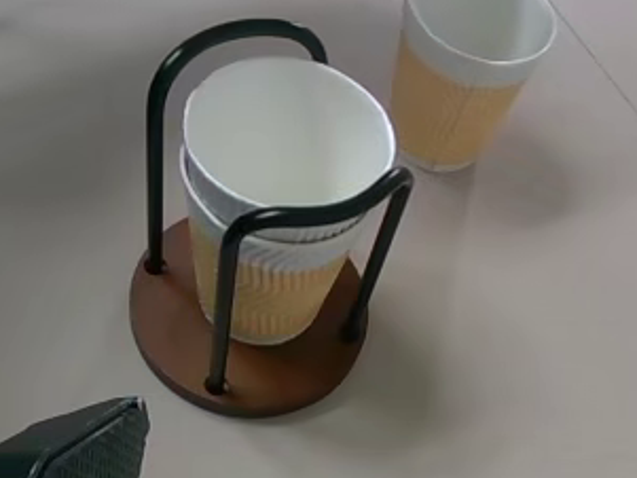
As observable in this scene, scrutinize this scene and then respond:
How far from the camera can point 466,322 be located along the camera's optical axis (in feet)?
1.306

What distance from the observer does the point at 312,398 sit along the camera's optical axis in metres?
0.353

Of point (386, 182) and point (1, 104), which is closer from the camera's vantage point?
point (386, 182)

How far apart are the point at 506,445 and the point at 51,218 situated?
0.756 ft

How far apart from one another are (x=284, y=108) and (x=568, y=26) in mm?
310

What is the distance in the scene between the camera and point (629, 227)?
1.492 ft

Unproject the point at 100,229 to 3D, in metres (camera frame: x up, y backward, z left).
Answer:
(0.004, -0.390, 0.100)

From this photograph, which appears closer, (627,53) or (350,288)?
(350,288)

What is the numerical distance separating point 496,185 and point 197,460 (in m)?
0.221

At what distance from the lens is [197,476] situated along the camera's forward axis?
33.1cm

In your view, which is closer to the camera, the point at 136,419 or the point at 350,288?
the point at 136,419

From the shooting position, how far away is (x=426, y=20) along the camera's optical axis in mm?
415

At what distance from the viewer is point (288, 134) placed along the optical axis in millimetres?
300

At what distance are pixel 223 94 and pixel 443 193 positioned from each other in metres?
0.182

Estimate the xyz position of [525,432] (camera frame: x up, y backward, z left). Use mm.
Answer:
(-87, -370, -94)

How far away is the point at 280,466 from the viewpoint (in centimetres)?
34.0

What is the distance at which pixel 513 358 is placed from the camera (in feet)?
1.282

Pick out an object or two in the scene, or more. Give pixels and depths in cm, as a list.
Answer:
- cup (284, 151): 30.0 cm
